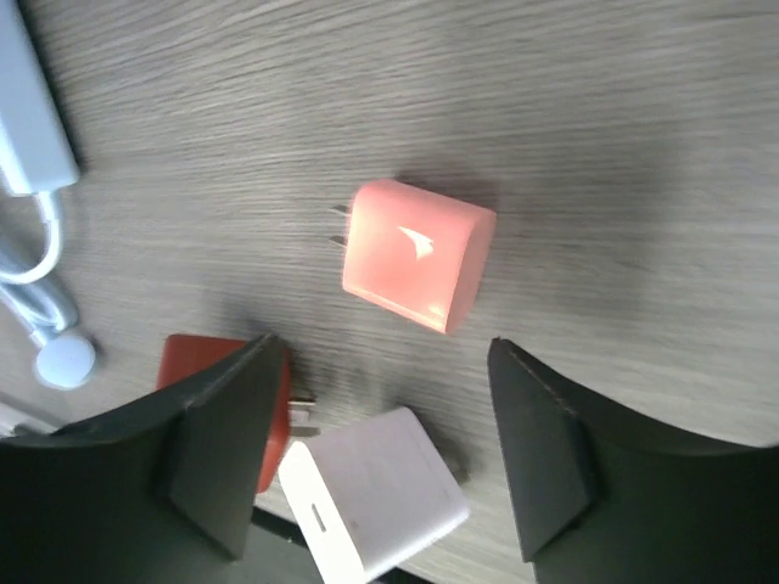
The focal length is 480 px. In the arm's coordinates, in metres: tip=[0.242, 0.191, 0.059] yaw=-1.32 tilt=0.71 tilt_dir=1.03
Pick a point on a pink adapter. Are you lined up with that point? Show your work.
Pink adapter: pixel (418, 243)
Where the gripper would land if lowered straight down: (409, 327)
Offset right in the picture ≈ 0.003 m
Offset up in the picture ≈ 0.030 m
Picture right, in the arm's axes = (cos(yaw), sin(yaw)) = (cos(-1.32), sin(-1.32)) = (0.248, -0.969)
Picture up, in the arm's axes = (-sin(yaw), cos(yaw)) = (0.969, 0.248)
Move = offset right * picture right + offset up * picture up = 0.003 * (0.248, -0.969) + 0.030 * (0.969, 0.248) = (0.030, 0.005) m
Target = tip + move = (0.242, 0.191) + (0.030, 0.005) = (0.272, 0.196) m
Length of the move = sqrt(0.030^2 + 0.005^2) = 0.030 m
Lined up (within 0.02 m)? 0.030 >= 0.02, so no
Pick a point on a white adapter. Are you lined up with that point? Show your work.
White adapter: pixel (371, 492)
Where the gripper would land if lowered straight down: (409, 327)
Offset right in the picture ≈ -0.006 m
Offset up in the picture ≈ -0.063 m
Picture right, in the arm's axes = (cos(yaw), sin(yaw)) = (cos(-1.32), sin(-1.32)) = (0.248, -0.969)
Picture up, in the arm's axes = (-sin(yaw), cos(yaw)) = (0.969, 0.248)
Move = offset right * picture right + offset up * picture up = -0.006 * (0.248, -0.969) + (-0.063) * (0.969, 0.248) = (-0.063, -0.010) m
Target = tip + move = (0.242, 0.191) + (-0.063, -0.010) = (0.179, 0.181) m
Length of the move = sqrt((-0.063)^2 + (-0.010)^2) = 0.064 m
Lined up (within 0.02 m)? 0.064 >= 0.02, so no
